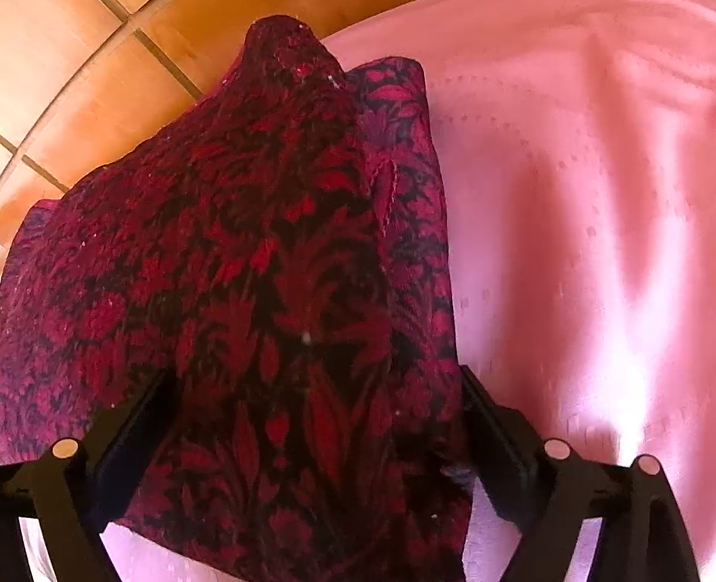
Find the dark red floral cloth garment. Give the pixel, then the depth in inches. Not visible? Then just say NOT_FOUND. column 248, row 264, 4.3 inches
